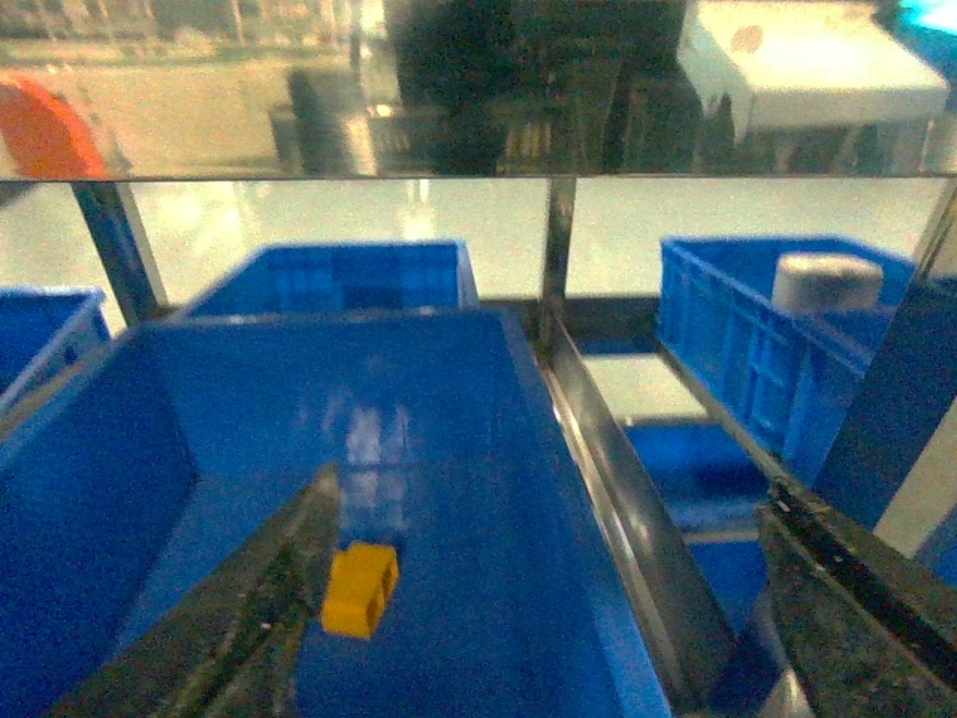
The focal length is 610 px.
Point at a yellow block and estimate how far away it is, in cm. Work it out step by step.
Location: (364, 579)
Edges: (350, 634), (371, 545)
Size in the image = sqrt((371 - 350)^2 + (634 - 545)^2) = 91 px
Real size: about 6.7 cm
Distance = focal length * real size / size in the image = 610 * 6.7 / 91 = 44.9 cm
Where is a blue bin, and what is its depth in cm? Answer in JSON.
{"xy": [190, 482], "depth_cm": 60.1}
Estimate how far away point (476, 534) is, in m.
0.54
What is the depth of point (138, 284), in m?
0.83
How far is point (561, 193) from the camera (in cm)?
85.3
